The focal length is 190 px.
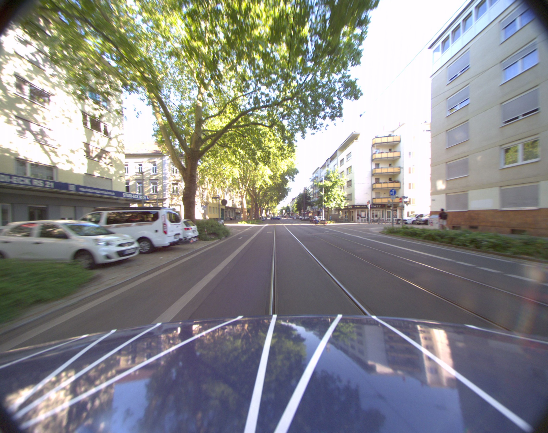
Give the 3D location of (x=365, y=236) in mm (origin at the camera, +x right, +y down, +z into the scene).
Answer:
(6971, 1373, 14810)

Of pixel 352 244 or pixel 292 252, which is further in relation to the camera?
pixel 352 244

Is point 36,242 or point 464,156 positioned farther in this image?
point 464,156

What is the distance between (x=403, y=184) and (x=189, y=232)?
3622 cm

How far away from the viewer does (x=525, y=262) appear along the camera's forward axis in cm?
681

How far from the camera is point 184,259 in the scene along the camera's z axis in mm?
8239

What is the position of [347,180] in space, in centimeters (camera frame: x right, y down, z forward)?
(1511, -790, 4018)

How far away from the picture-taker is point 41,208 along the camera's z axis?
1395cm

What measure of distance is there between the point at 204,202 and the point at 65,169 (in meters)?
29.9

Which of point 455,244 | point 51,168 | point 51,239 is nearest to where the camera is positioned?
point 51,239

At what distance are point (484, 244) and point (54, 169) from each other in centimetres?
2761

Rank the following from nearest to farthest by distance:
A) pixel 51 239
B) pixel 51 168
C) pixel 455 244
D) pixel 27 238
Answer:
pixel 51 239, pixel 27 238, pixel 455 244, pixel 51 168

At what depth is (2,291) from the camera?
3.50 m

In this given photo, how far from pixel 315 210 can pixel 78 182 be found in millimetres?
64186

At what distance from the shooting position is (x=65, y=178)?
617 inches

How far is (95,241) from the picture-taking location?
6068 mm

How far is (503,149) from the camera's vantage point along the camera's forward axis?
12.7 m

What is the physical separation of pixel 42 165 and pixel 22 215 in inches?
156

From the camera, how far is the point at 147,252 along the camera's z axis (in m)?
8.28

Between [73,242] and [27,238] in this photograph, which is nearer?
[73,242]

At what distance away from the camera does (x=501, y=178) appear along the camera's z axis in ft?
42.0

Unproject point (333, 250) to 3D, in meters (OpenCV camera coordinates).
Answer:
(2.77, 1.49, 9.15)

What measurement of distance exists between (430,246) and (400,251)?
11.5 feet
